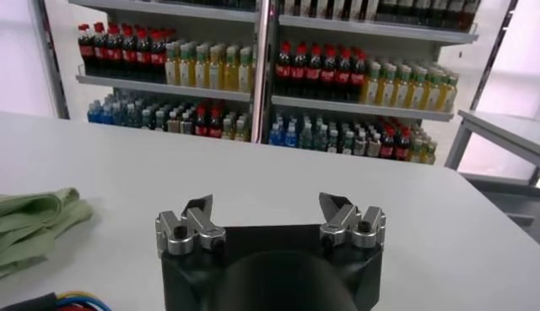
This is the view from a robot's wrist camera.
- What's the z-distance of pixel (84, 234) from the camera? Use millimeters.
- ~318 mm
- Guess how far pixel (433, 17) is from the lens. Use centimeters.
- ~124.8 cm
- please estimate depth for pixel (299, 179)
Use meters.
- ~0.476 m
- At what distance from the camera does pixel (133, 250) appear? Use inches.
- ~11.9 in
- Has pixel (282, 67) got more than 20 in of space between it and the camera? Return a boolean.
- True
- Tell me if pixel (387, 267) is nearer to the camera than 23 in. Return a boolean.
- True
